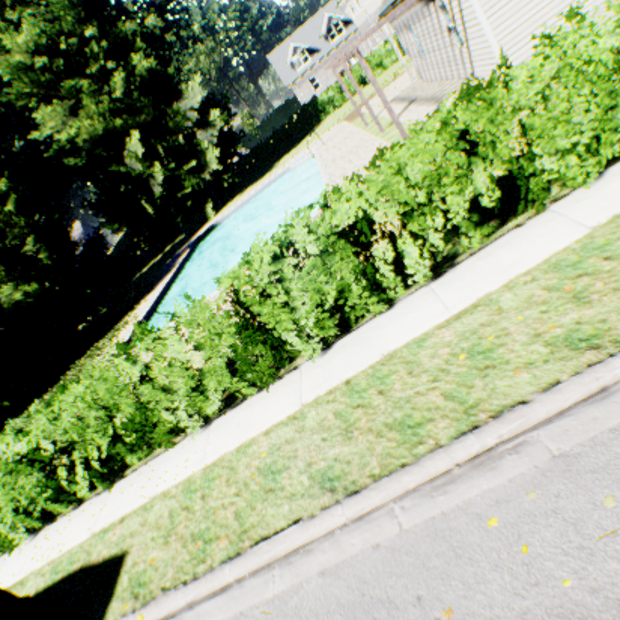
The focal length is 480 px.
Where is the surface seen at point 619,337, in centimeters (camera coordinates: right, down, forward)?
(255, 25, 400)

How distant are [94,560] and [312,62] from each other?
210 feet

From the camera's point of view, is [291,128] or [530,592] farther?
[291,128]

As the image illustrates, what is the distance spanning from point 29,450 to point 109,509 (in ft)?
5.61

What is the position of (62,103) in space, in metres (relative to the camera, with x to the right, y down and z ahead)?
(-18.14, -14.95, 36.48)

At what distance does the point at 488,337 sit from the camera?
16.5 feet

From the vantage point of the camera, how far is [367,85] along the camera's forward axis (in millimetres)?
44677

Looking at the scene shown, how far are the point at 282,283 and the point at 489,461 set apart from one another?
387cm

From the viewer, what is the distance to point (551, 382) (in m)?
4.04

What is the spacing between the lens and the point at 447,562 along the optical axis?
134 inches

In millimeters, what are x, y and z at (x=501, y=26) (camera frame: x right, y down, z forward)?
(5264, -7709, 13994)

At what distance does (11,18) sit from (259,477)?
37.3m

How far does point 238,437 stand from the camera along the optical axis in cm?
671

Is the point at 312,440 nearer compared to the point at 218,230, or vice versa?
the point at 312,440

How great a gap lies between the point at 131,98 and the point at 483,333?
38.2 meters

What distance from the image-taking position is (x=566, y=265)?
17.2 feet

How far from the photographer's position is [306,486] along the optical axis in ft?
16.1

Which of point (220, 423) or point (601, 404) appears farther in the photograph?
point (220, 423)

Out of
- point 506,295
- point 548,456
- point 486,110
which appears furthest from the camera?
point 486,110

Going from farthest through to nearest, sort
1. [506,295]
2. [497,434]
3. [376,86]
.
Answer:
1. [376,86]
2. [506,295]
3. [497,434]

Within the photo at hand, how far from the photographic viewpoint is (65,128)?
1438 inches

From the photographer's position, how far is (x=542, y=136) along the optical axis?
6099 millimetres

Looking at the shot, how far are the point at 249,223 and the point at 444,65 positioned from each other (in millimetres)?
18771
